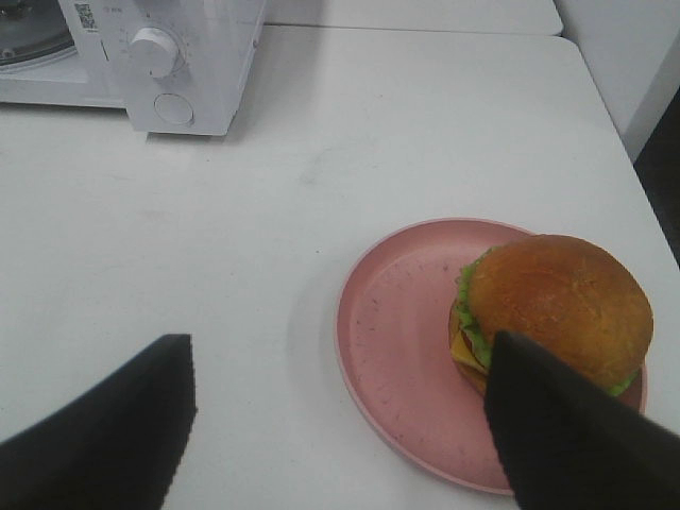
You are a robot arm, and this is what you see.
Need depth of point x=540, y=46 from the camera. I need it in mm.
Approximately 669mm.
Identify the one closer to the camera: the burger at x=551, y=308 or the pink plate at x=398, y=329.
The burger.
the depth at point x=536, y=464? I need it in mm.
Approximately 97mm.
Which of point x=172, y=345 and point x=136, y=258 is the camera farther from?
Point x=136, y=258.
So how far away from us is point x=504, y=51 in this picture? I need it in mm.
Approximately 660mm.
